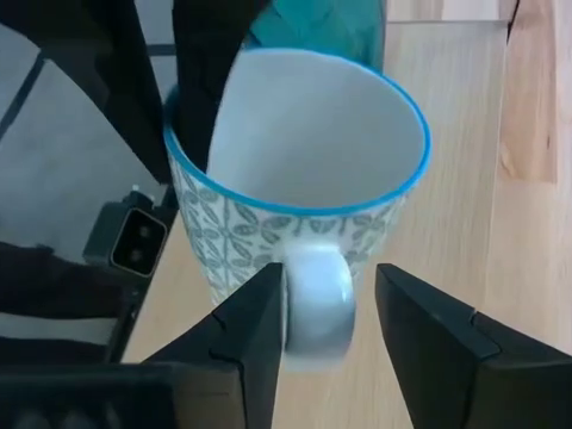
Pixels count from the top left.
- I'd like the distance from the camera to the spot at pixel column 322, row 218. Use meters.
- The camera is separated from the spot at pixel column 322, row 218 by 0.097 meters.
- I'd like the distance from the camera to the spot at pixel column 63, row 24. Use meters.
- The camera is separated from the spot at pixel column 63, row 24 by 0.080 meters.
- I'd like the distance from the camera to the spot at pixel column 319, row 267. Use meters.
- The camera is separated from the spot at pixel column 319, row 267 by 0.098 meters.
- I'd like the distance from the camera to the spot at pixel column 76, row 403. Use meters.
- The camera is separated from the spot at pixel column 76, row 403 by 0.036 meters.
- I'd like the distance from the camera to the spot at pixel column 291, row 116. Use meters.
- The camera is separated from the spot at pixel column 291, row 116 by 0.147 meters.
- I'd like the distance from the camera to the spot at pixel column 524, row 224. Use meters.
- The camera is separated from the spot at pixel column 524, row 224 by 0.243 meters.
